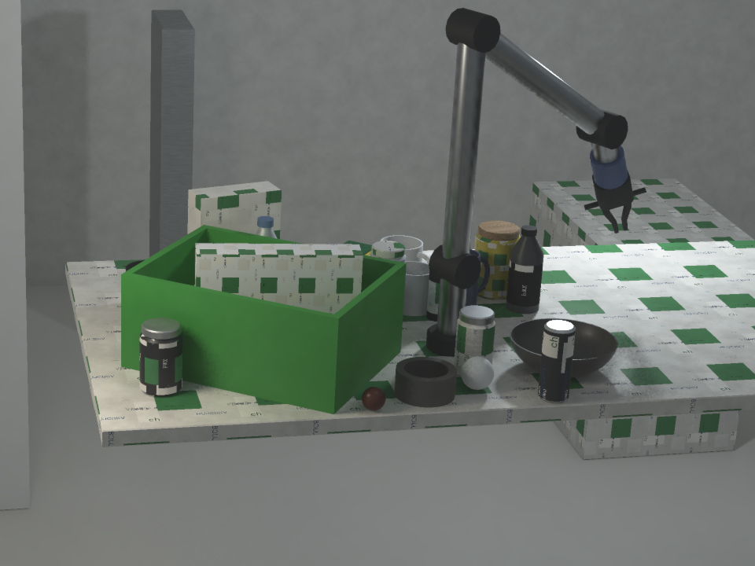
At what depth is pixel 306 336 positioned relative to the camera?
2.846 meters

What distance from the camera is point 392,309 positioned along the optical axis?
304.8cm

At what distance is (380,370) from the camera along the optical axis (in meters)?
3.049

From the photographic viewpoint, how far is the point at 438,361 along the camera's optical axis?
9.783 ft

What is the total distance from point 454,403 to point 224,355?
395 mm

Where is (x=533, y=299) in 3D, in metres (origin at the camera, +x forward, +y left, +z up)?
(3.336, -0.298, -0.032)

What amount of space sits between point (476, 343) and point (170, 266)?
55.7 cm

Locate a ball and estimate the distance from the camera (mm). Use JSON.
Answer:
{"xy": [373, 398], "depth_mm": 2871}

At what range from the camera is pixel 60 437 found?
15.268ft

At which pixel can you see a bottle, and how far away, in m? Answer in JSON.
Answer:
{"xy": [525, 273], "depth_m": 3.312}

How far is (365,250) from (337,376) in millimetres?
701

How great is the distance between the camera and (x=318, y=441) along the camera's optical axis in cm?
471.5

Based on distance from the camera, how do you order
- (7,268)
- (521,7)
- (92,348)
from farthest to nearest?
(521,7) → (7,268) → (92,348)

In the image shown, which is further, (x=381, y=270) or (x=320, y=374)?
(x=381, y=270)

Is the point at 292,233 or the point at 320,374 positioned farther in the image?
the point at 292,233

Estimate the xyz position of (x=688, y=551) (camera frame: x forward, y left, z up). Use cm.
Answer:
(425.5, -75.7, -65.4)

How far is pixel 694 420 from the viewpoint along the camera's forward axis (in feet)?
15.519

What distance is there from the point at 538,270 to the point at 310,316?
64.4cm

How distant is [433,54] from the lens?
5704 millimetres
